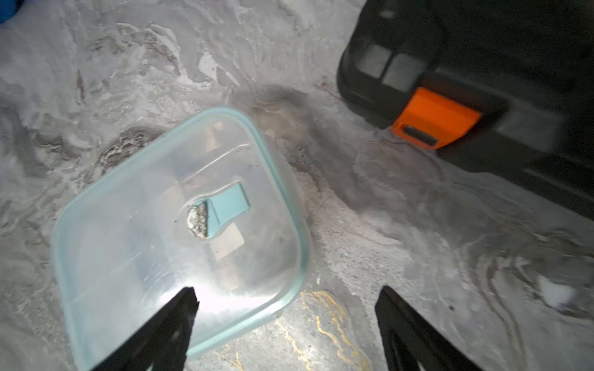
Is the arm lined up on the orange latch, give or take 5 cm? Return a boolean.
False
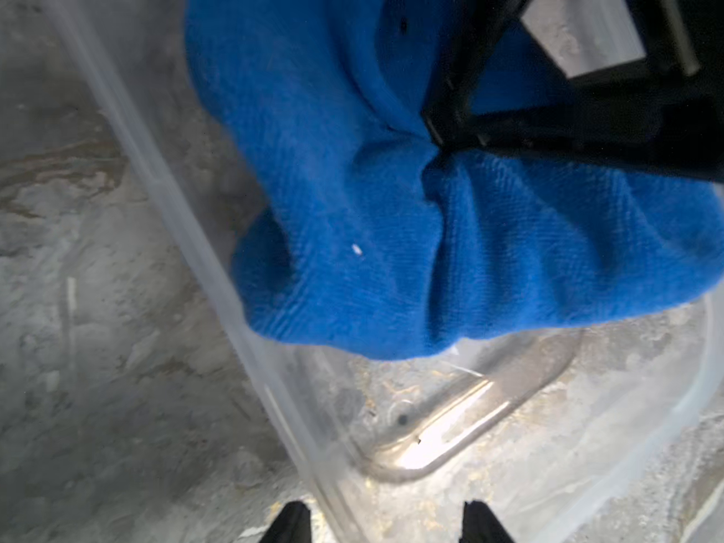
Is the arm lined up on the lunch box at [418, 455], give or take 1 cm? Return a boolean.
False
